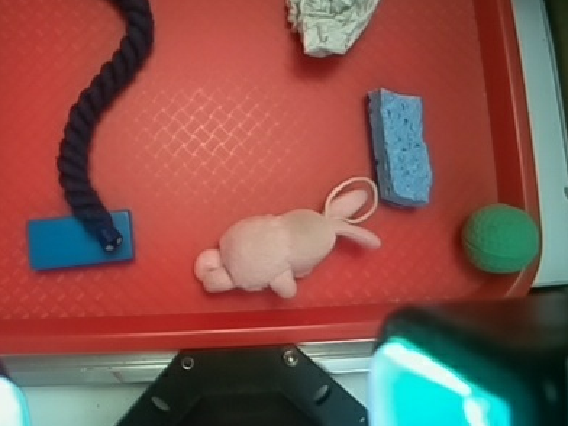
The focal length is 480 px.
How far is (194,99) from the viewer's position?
0.302m

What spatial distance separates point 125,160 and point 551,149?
285mm

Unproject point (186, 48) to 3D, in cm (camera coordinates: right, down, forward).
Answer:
(-6.2, -10.7, 30.3)

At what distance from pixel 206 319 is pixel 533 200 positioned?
21.8 centimetres

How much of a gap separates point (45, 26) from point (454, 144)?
27.9 centimetres

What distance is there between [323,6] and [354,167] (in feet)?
0.337

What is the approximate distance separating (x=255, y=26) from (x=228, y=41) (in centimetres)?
2.1

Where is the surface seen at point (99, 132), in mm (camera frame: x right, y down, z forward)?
(-115, -51, 288)

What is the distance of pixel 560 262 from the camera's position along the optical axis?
0.340 meters

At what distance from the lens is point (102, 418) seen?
28.2 centimetres

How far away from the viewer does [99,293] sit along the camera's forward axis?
28.1 cm

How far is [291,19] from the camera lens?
1.017 ft

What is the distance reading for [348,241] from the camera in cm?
31.2

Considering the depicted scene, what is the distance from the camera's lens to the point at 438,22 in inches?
13.24

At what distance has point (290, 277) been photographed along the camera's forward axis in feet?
0.929

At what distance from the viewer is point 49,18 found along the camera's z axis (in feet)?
0.946

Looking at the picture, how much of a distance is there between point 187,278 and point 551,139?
0.262 meters

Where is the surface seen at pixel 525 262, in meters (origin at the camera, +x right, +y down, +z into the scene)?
(0.146, 0.030, 0.308)
